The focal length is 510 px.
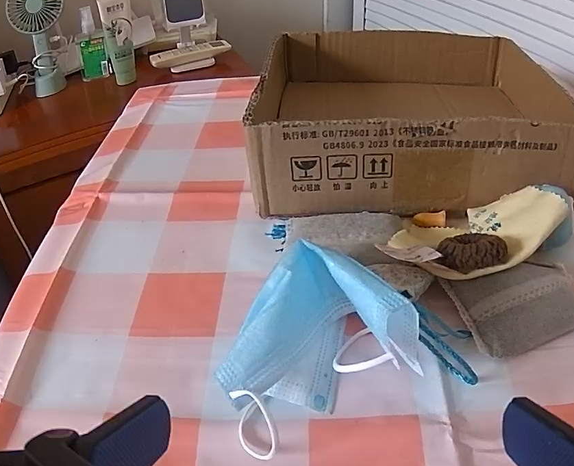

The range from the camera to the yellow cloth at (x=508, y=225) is 30.9 centimetres.
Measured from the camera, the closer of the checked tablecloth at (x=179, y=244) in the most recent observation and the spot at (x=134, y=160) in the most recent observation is the checked tablecloth at (x=179, y=244) in the most recent observation.
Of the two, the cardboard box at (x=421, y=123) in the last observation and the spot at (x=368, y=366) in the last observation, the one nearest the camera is the spot at (x=368, y=366) in the last observation.
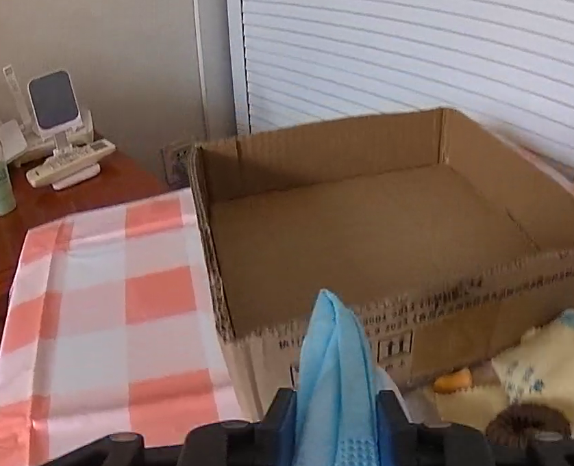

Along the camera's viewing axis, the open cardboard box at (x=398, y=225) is 41.5 centimetres out.
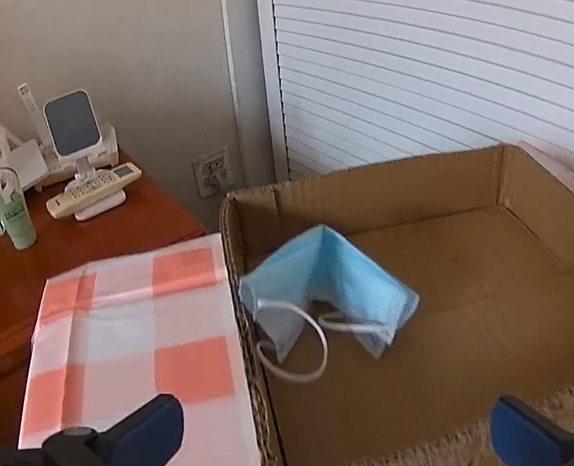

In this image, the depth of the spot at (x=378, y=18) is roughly 69.0 centimetres.
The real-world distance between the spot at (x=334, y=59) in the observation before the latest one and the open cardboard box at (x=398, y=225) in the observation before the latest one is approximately 48.1 centimetres.
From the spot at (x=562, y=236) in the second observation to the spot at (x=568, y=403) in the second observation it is 14.3 centimetres.
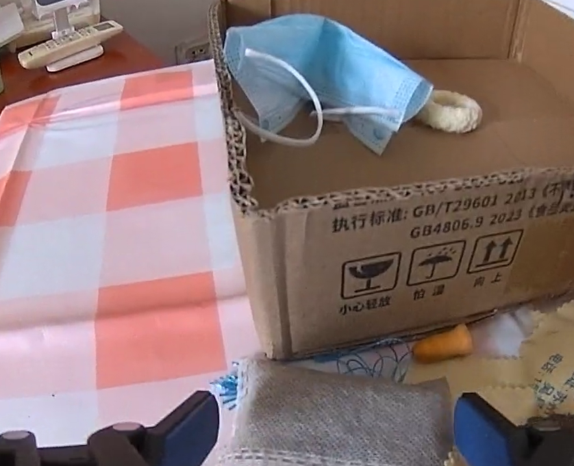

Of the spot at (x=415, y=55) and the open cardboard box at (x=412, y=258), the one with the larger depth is the spot at (x=415, y=55).
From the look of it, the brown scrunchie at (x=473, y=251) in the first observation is 28.3 centimetres from the camera.
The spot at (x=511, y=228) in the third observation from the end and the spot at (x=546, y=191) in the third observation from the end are 5.5 centimetres apart.
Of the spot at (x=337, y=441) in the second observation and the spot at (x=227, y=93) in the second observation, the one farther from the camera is the spot at (x=227, y=93) in the second observation.
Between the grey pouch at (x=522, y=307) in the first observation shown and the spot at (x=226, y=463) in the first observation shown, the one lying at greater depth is the grey pouch at (x=522, y=307) in the first observation shown.
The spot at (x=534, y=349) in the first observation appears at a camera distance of 26.5 centimetres.
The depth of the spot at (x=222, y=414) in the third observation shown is 31.2 centimetres.
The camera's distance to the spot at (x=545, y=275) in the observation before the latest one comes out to 35.4 centimetres.
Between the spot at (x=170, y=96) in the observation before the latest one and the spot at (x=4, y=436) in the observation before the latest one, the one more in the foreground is the spot at (x=4, y=436) in the observation before the latest one.
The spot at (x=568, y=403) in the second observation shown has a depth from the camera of 23.7 centimetres.
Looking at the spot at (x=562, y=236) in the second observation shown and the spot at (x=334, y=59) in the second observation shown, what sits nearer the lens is the spot at (x=562, y=236) in the second observation shown.
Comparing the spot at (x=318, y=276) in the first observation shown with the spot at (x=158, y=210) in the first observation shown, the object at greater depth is the spot at (x=158, y=210) in the first observation shown.
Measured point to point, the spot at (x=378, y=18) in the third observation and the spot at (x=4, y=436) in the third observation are 75.2 centimetres apart.
